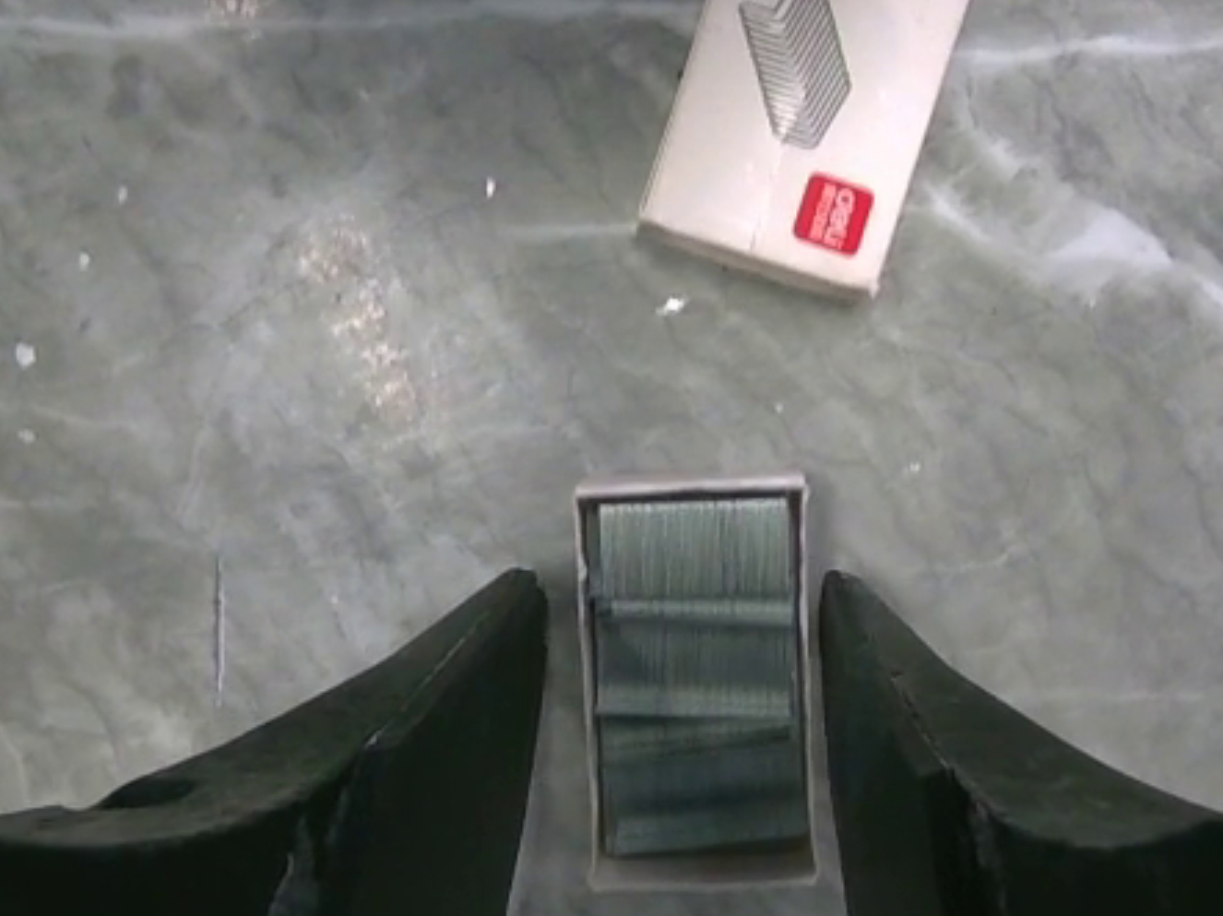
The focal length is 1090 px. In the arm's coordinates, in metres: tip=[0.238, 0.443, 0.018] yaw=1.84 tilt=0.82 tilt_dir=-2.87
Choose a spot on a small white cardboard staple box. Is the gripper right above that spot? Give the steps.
Small white cardboard staple box: pixel (792, 864)
Spot straight below the gripper: (679, 597)
Error right in the picture ≈ 0.016 m
Error up in the picture ≈ -0.040 m
Picture right, in the arm's axes = (cos(yaw), sin(yaw)) = (cos(1.84), sin(1.84)) = (-0.266, 0.964)
Picture up, in the arm's axes = (-sin(yaw), cos(yaw)) = (-0.964, -0.266)
Move = error right · picture right + error up · picture up = 0.016 · (-0.266, 0.964) + (-0.040) · (-0.964, -0.266) = (0.034, 0.026) m
Target = tip + move = (0.238, 0.443) + (0.034, 0.026) = (0.272, 0.469) m
Distance to move = √(0.034² + 0.026²) = 0.043 m
Lined up (within 0.02 m)? 0.043 ≥ 0.02, so no
